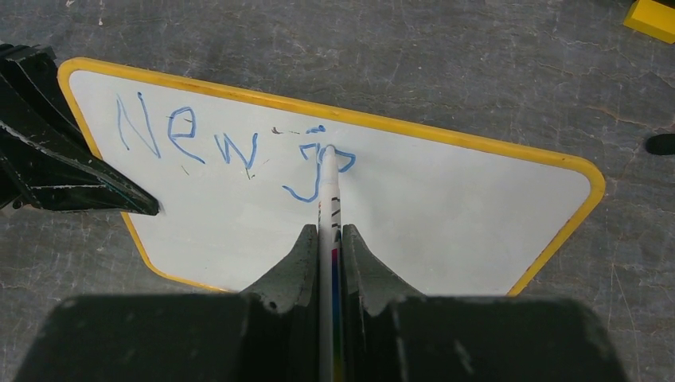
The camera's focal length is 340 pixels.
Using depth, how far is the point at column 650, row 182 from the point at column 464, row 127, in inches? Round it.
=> ~7in
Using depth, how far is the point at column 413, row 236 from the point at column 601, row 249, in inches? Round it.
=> ~9in
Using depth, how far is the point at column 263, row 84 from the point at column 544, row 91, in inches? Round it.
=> ~11in
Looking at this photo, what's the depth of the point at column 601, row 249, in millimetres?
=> ~320mm
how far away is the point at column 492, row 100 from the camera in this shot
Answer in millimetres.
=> ~345mm
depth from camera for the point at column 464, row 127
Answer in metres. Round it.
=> ~0.34m
